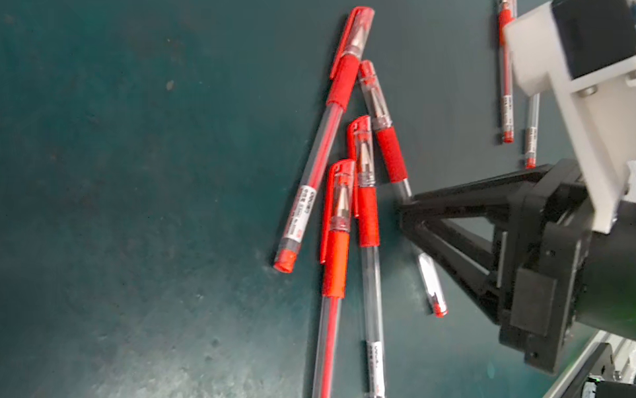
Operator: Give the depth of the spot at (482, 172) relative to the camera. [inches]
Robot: About 12.9 inches from the camera.
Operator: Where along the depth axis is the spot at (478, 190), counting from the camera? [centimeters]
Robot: 21.8 centimeters from the camera.
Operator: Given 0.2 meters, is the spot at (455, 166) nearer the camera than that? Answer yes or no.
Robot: no
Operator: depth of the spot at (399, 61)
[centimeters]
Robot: Somewhere near 27.3 centimeters.
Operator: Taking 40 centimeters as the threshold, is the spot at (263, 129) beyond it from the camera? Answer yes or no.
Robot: no
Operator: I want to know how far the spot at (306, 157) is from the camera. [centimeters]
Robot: The camera is 21.2 centimeters from the spot at (306, 157).
